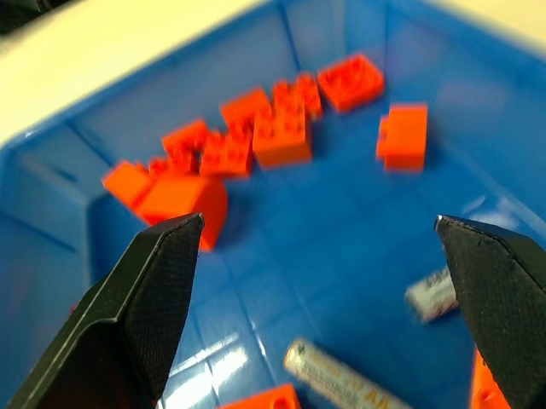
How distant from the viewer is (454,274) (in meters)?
0.092

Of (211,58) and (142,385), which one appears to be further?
(211,58)

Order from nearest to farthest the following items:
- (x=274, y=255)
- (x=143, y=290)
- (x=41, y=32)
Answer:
(x=143, y=290), (x=274, y=255), (x=41, y=32)

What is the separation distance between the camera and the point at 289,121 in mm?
194

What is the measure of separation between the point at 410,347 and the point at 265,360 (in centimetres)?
5.9

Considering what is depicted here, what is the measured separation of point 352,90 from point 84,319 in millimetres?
189

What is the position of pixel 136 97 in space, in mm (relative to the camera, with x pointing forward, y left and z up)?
(206, 82, 65)

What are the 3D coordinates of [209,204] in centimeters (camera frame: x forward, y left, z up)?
(17.8, 3.2, -0.1)

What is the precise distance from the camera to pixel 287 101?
21.1 centimetres

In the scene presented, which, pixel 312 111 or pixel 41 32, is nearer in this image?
pixel 312 111

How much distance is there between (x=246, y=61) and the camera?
22.0cm

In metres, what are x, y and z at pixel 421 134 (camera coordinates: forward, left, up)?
(0.170, -0.076, 0.035)

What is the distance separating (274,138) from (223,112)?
0.166 feet

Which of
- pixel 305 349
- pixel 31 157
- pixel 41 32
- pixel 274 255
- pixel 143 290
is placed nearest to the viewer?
pixel 143 290

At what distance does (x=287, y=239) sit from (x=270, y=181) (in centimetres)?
3.9

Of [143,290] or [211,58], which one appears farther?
[211,58]

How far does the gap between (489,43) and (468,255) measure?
88mm

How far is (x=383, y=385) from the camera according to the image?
0.126 metres

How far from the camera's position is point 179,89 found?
213mm

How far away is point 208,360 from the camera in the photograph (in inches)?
5.95

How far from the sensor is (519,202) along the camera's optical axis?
0.478ft

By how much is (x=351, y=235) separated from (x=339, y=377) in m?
0.065

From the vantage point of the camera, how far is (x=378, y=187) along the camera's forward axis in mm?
172
